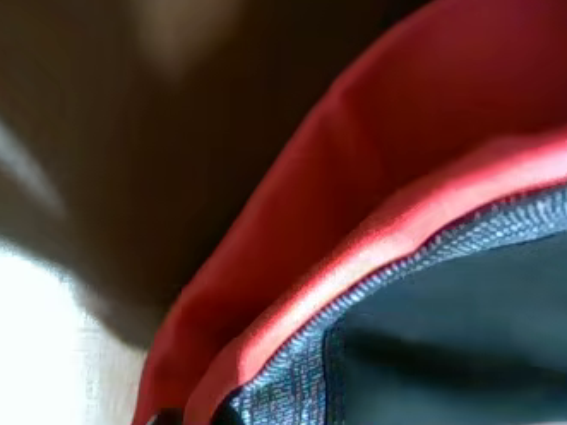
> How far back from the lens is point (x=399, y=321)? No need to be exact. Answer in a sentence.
Point (x=399, y=321) sits about 15 cm away.
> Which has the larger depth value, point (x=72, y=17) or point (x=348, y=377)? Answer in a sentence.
Point (x=348, y=377) is the more distant one.
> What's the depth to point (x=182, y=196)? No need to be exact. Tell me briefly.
10 cm from the camera.
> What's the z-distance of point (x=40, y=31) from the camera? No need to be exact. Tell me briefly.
7 cm, roughly.
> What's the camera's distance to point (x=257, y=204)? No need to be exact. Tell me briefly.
Estimated at 10 cm.
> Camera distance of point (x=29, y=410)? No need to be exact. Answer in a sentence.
It's about 11 cm away.
